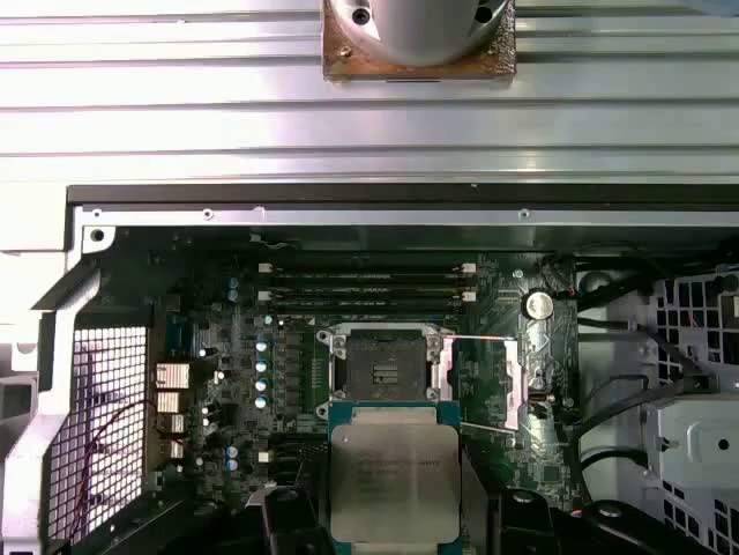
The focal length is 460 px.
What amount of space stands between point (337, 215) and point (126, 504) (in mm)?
233

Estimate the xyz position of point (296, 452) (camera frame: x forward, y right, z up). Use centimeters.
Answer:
(33.4, -5.2, -12.4)

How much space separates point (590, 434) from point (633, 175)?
0.681 ft

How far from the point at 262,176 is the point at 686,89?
13.89 inches

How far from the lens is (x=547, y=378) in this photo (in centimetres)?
33.8

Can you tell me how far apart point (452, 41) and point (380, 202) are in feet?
0.713

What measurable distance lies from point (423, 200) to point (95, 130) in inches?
12.62

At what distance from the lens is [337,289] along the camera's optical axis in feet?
1.131

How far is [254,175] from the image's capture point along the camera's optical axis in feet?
1.223

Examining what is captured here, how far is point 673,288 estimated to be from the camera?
1.067ft

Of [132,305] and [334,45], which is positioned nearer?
[132,305]

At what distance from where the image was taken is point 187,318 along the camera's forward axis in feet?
1.136

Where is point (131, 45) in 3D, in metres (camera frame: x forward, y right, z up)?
(0.382, -0.199, 0.199)

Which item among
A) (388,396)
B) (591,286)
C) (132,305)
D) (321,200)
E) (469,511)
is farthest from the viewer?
(591,286)

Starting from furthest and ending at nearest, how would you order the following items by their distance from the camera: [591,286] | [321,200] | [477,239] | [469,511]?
[591,286] > [477,239] > [321,200] > [469,511]

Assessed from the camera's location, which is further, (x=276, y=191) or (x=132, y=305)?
(x=132, y=305)

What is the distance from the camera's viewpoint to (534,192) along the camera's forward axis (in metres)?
0.197

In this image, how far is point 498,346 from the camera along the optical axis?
1.118 feet

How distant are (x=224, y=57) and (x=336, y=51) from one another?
3.71 inches

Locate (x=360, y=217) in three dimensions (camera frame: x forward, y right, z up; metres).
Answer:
(0.198, -0.003, 0.028)

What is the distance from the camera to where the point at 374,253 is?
34.6 cm

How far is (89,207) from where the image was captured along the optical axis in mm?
202

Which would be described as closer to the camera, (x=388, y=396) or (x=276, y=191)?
(x=276, y=191)
